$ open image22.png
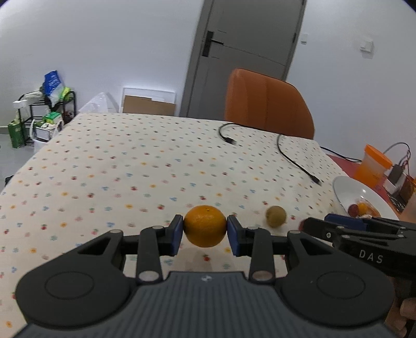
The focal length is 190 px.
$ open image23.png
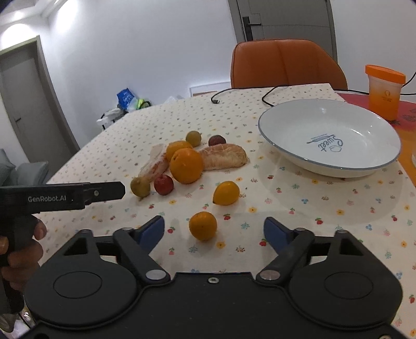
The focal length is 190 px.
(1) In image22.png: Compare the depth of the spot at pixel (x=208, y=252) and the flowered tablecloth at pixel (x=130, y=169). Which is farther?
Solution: The flowered tablecloth at pixel (x=130, y=169)
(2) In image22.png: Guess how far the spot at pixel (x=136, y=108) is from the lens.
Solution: 145.0 centimeters
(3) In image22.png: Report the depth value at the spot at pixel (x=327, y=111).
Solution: 104.6 centimeters
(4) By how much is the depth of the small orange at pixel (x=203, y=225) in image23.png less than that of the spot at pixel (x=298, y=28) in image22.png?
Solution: 105.1 centimeters
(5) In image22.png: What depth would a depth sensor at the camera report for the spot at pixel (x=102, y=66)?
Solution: 124.6 centimeters
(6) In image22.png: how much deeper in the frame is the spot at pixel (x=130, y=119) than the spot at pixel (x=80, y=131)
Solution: 8.6 centimeters
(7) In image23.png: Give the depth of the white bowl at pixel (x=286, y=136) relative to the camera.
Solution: 26.1 centimeters
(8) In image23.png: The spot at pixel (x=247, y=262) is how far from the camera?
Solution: 14.0 centimeters
